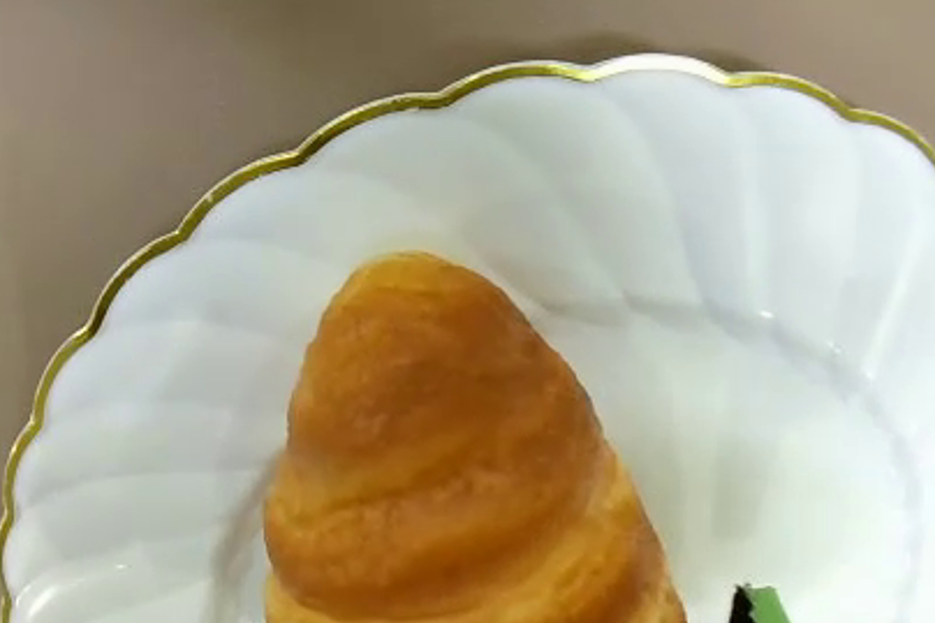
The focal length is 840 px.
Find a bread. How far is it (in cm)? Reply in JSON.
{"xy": [464, 554], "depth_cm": 9.8}
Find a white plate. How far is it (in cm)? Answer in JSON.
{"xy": [845, 297], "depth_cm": 12.3}
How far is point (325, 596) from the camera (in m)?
0.104
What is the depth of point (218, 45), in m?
0.110
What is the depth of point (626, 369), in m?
0.130
